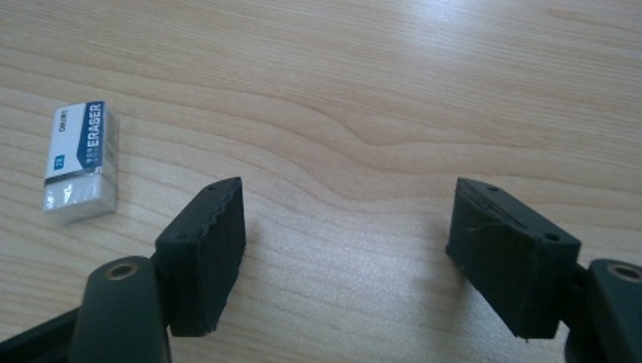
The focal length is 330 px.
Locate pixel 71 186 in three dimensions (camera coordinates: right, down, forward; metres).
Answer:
(-0.079, 0.002, 0.104)

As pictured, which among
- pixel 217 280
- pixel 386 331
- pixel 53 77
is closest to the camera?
pixel 217 280

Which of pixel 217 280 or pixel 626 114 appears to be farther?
pixel 626 114

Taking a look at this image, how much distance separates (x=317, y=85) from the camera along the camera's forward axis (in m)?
0.141

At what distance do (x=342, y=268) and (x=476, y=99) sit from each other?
92 millimetres

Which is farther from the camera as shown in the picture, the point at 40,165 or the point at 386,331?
the point at 40,165

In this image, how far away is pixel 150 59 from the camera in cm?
14.9

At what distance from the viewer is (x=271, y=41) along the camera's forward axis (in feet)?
0.509

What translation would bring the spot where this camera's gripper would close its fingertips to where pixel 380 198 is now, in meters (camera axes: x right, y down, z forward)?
(0.012, 0.000, 0.003)

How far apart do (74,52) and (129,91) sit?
41mm

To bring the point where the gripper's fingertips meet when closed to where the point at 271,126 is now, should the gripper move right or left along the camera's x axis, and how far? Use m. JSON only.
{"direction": "left", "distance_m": 0.028}

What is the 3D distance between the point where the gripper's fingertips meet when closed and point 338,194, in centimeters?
0.5

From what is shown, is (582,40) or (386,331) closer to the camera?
(386,331)

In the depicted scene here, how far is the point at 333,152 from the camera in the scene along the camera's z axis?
4.89 inches

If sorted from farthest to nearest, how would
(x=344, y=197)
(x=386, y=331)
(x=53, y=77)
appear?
(x=53, y=77), (x=344, y=197), (x=386, y=331)

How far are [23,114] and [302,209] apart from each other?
0.399 ft

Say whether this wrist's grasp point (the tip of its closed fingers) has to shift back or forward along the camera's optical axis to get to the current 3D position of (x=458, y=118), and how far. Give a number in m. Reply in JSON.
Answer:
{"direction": "forward", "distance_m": 0.020}

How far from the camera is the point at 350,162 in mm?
122

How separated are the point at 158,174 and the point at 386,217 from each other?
0.083m

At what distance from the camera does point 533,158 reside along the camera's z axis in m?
0.125

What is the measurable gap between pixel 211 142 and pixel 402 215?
75 millimetres

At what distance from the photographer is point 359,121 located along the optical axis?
13.1 cm

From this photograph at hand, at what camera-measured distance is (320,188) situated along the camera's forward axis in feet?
0.383

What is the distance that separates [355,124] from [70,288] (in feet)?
0.359

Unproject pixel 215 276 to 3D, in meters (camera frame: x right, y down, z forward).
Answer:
(-0.023, 0.021, 0.071)

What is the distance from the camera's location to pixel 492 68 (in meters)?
0.147

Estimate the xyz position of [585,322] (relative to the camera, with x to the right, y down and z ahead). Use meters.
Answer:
(0.048, 0.026, 0.059)
